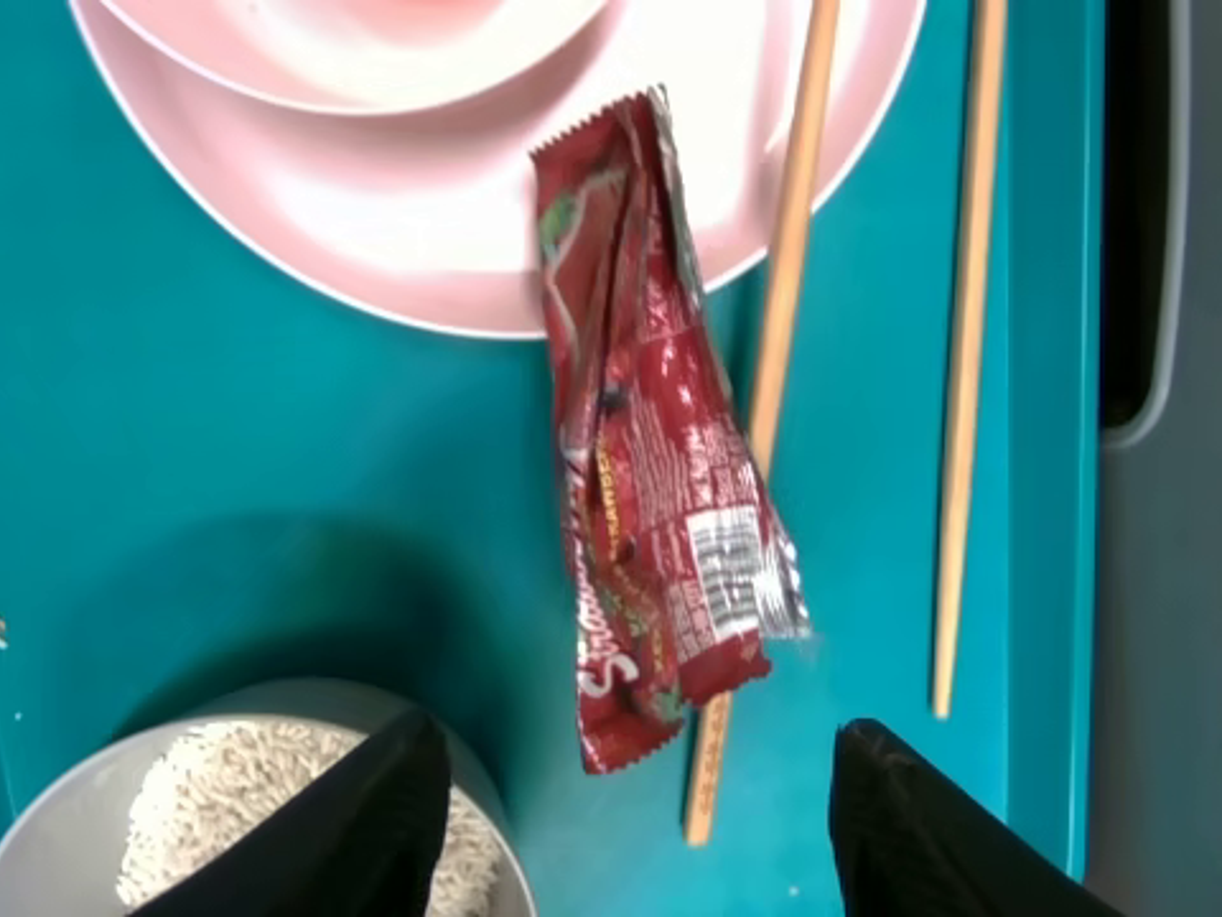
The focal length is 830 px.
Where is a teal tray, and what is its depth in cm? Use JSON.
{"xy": [192, 467], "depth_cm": 20.5}
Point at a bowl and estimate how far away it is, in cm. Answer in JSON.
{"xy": [57, 862], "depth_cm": 18.3}
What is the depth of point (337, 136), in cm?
18.9
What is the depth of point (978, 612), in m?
0.230
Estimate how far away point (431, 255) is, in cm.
19.2
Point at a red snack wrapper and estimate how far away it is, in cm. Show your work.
Location: (678, 546)
Edges: (644, 95), (696, 705)
Apparent size = sqrt((696 - 644)**2 + (705 - 95)**2) = 612 px
True size ~ 13.0 cm
Depth = focal length * true size / apparent size = 830 * 13.0 / 612 = 17.6 cm
